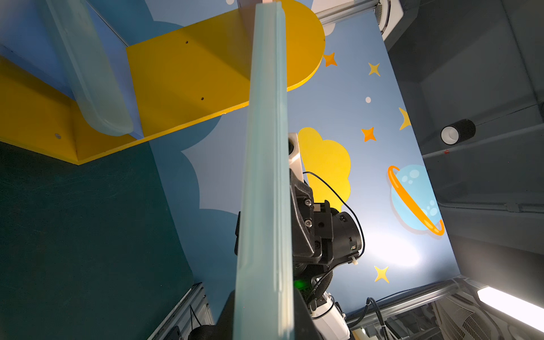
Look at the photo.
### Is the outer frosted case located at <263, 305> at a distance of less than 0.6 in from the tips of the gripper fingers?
No.

